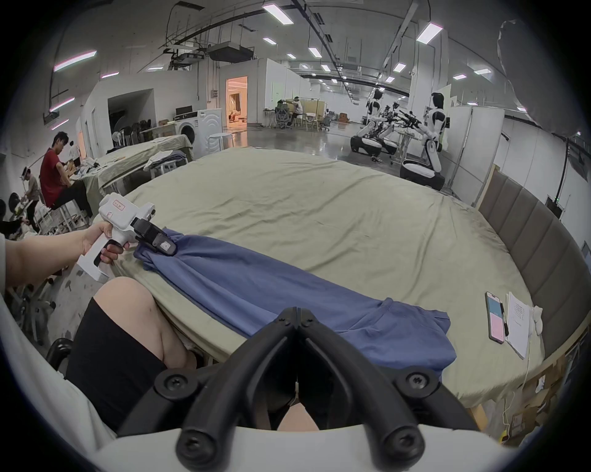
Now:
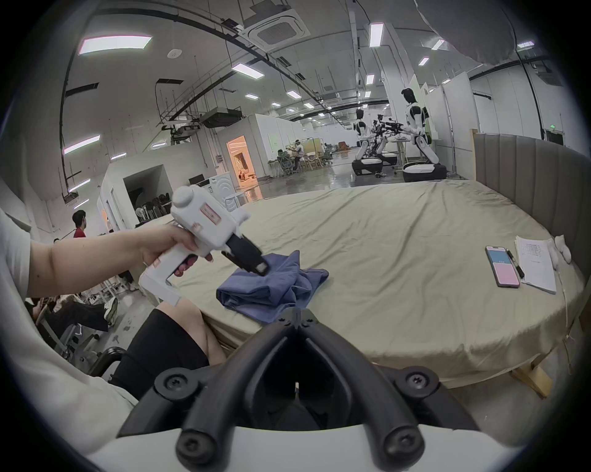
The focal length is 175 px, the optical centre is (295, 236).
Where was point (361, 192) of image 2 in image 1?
[370, 175]
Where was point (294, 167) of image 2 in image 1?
[289, 123]
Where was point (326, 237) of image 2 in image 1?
[334, 223]
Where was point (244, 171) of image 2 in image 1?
[235, 112]
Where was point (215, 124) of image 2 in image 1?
[221, 58]
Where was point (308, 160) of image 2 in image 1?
[305, 120]
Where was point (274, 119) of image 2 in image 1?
[284, 70]
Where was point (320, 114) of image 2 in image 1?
[333, 80]
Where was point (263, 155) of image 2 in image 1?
[261, 101]
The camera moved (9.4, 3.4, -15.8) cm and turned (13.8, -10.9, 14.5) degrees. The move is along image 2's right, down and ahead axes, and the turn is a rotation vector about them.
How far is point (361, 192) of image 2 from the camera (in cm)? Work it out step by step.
In image 1: (370, 175)
Lens distortion: too large to triangulate
Depth ≈ 102.5 cm
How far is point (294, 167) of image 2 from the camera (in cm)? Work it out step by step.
In image 1: (289, 123)
Lens distortion: too large to triangulate
Depth ≈ 733.7 cm
